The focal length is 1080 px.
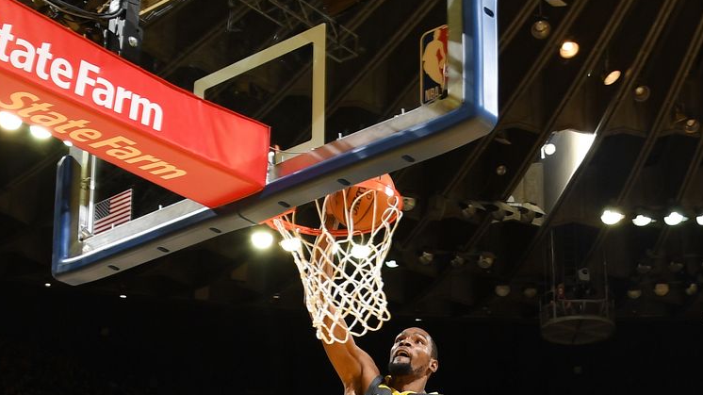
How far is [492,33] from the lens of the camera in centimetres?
409

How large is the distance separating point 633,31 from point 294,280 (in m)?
6.56

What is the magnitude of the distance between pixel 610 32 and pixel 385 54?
2569 mm

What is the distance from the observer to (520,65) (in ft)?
41.7

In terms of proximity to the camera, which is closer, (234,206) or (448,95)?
(448,95)

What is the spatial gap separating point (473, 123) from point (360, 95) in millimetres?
8575

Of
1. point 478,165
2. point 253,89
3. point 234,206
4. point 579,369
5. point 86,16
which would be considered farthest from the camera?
point 579,369

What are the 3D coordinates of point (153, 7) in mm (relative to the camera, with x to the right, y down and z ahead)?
(-1377, -1321, 7480)

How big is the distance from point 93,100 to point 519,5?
8.30m

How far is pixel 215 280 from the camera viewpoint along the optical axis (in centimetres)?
1575

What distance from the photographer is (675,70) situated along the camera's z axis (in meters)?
13.0

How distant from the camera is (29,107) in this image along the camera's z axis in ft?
13.9

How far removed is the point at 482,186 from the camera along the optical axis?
1494 centimetres

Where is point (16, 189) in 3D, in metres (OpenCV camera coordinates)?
(-4.14, -0.10, 13.34)

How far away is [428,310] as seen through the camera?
18.2 m

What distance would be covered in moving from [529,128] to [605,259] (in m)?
4.05

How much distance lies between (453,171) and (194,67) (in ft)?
13.4

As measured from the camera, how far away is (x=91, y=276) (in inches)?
210

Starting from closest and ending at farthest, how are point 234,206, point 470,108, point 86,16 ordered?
point 470,108
point 234,206
point 86,16

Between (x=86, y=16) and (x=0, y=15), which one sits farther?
(x=86, y=16)

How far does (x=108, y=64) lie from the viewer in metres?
4.32

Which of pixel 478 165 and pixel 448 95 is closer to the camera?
pixel 448 95

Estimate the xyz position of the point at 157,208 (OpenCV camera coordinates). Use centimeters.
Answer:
(-94, 5, 522)
